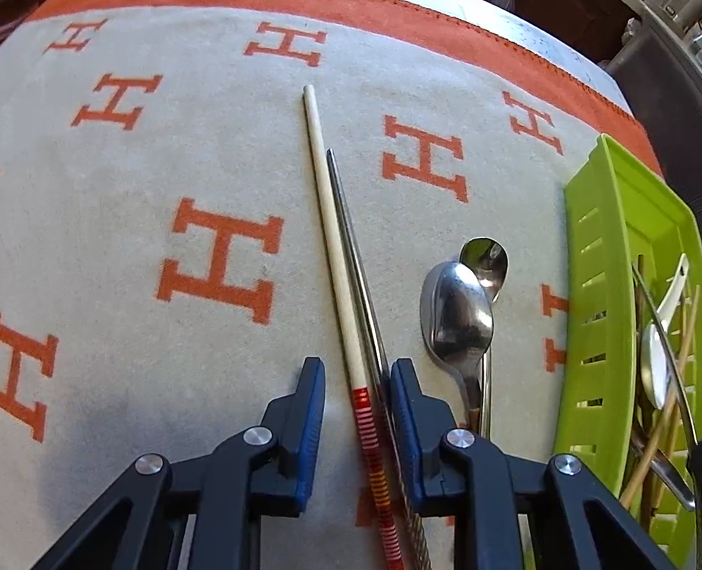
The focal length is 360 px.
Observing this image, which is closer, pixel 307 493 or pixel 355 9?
pixel 307 493

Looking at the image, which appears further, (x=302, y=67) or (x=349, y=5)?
(x=349, y=5)

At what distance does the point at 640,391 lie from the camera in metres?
0.136

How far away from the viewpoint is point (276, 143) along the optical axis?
0.157 metres

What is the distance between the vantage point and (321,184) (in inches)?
6.08

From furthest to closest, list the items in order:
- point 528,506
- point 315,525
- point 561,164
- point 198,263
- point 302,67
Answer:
1. point 561,164
2. point 302,67
3. point 198,263
4. point 315,525
5. point 528,506

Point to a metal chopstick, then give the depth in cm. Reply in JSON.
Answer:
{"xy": [357, 271], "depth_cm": 14.5}

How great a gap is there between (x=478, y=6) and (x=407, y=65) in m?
0.202

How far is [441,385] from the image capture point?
0.138m

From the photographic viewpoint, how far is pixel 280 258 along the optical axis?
0.140 meters

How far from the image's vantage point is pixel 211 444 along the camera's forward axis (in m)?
0.113

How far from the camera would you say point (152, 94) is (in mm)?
152

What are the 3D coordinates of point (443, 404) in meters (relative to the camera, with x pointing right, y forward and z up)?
(0.026, 0.096, -0.034)

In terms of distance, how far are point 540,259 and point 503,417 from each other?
0.280 feet

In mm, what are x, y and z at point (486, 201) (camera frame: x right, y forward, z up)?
(71, 174, 44)

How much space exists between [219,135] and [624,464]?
229 millimetres

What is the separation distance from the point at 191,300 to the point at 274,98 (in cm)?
11.2

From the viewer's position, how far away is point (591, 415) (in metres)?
0.124
